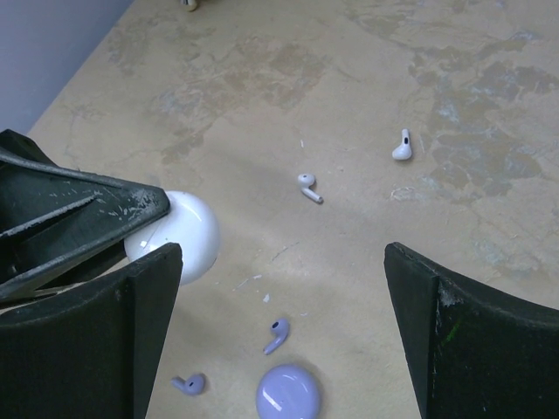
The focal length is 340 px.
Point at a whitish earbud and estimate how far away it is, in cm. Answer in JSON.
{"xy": [280, 327], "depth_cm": 28.1}
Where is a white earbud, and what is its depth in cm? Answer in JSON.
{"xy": [403, 152], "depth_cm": 30.1}
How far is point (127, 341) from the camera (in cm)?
10.0
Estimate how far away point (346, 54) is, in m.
0.374
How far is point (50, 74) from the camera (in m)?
0.541
